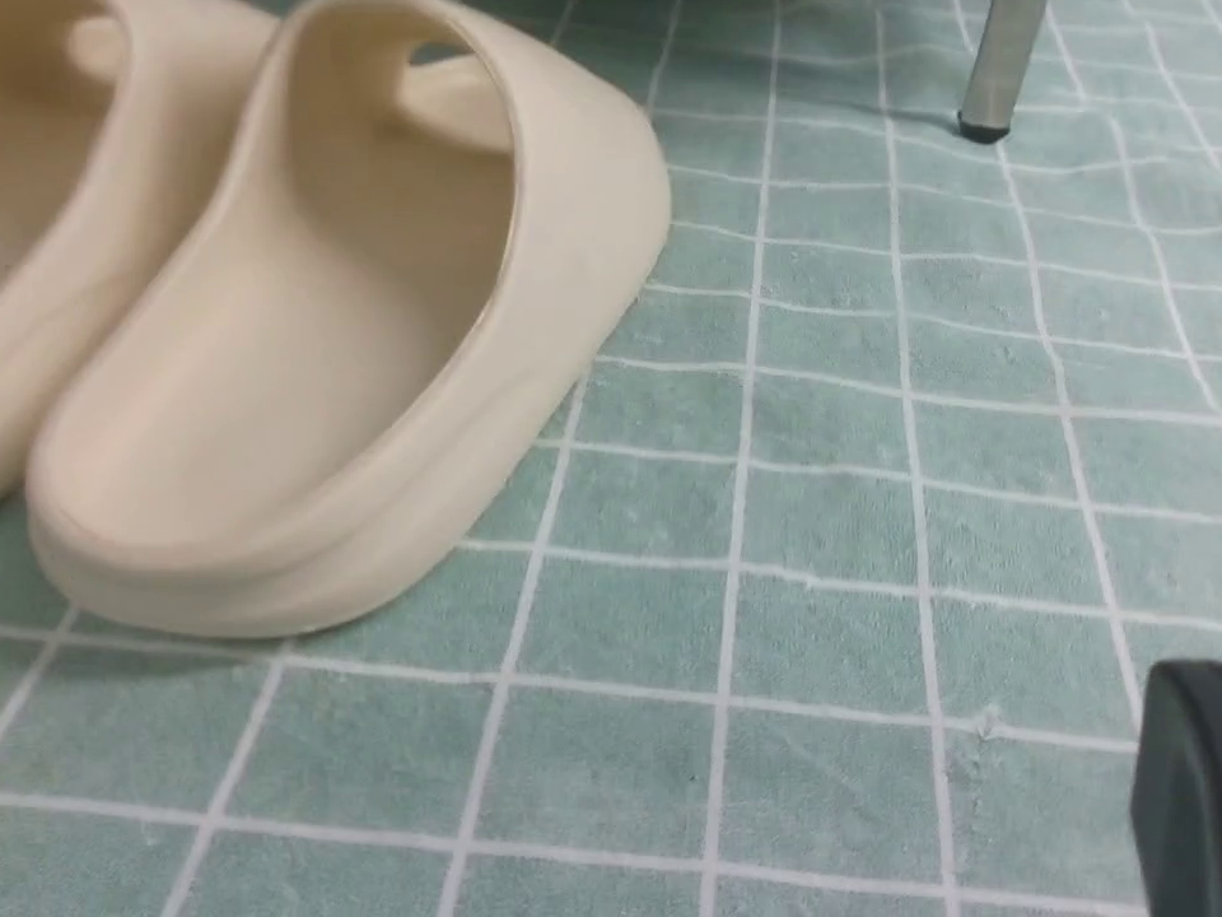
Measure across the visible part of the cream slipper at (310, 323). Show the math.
Physical size ≈ 10.0 cm
Edge pixels: (181, 247), (525, 451)
Size in pixels = √((525 − 181)² + (451 − 247)²) = 400 px
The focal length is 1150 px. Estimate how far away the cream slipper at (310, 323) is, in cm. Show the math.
Distance = focal length × physical size / size in pixels = 1150 × 10.0 / 400 = 28.8 cm
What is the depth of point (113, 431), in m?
0.265
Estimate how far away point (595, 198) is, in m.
0.329
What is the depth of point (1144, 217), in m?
0.433
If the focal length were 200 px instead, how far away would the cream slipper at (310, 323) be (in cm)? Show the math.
Distance = focal length × physical size / size in pixels = 200 × 10.0 / 400 = 5.0 cm
